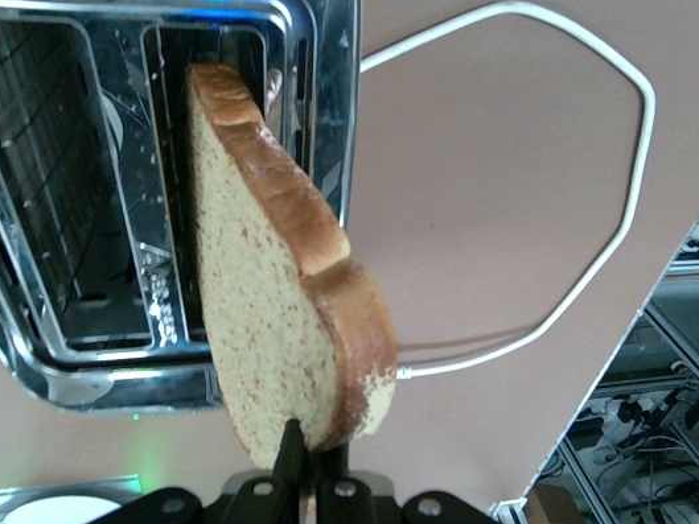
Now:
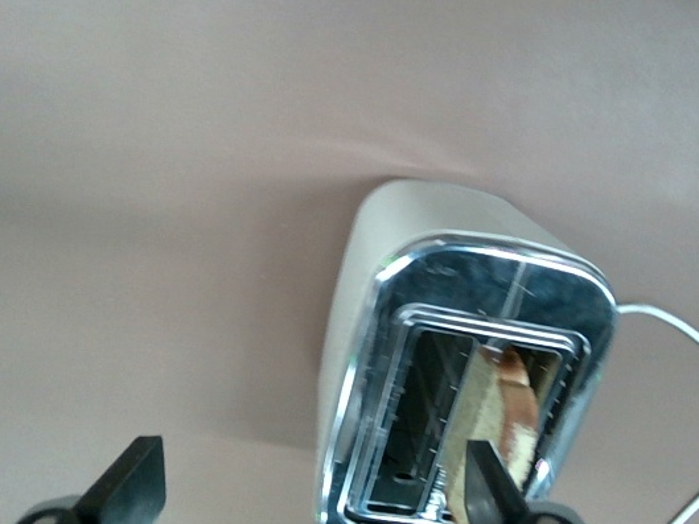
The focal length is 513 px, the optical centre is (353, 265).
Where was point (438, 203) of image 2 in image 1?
out of view
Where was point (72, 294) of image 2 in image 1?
out of view
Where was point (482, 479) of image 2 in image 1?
on the gripper
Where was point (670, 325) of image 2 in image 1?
[557, 26]
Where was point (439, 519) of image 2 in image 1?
[184, 342]
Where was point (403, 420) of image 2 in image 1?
[72, 211]
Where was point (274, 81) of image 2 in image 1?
out of view
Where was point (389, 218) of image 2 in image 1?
out of view
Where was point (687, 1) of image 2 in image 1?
out of view
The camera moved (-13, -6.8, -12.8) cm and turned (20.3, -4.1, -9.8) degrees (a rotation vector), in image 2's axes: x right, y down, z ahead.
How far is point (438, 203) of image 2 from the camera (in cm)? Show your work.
Same point in image 1: out of view, so can't triangulate
Depth ≈ 34.8 cm
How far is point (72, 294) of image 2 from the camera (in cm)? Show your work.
Same point in image 1: out of view, so can't triangulate
Depth ≈ 46.5 cm
